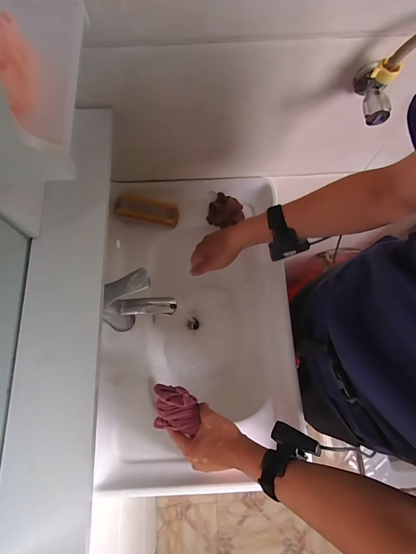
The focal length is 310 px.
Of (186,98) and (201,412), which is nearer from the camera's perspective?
(186,98)

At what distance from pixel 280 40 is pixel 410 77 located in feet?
0.769

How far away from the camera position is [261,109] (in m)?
0.511

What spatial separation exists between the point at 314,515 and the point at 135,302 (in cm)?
38.6

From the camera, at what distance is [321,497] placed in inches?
15.00

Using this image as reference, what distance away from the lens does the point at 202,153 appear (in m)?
0.609

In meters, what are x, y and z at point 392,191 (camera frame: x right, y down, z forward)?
(0.247, -0.114, 0.413)

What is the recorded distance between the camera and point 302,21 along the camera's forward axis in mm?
386

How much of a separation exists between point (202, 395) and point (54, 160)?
1.749ft

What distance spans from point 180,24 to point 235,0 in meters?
0.070

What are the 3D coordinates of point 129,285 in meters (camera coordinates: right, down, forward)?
(-0.116, 0.012, 0.456)

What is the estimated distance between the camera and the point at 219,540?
1258 mm

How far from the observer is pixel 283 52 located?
1.388 feet

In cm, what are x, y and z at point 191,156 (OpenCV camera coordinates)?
(-3.3, -24.0, 61.3)

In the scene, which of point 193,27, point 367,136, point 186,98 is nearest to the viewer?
point 193,27

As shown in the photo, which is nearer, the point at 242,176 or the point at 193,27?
the point at 193,27

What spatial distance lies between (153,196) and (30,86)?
0.404m

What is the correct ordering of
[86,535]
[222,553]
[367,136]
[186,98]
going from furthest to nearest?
[222,553] > [367,136] > [186,98] > [86,535]

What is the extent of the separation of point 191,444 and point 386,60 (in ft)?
2.085

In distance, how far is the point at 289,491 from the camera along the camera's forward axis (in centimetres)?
40.5

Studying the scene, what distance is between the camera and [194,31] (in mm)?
393

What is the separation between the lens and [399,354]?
0.310 m

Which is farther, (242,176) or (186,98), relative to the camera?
(242,176)
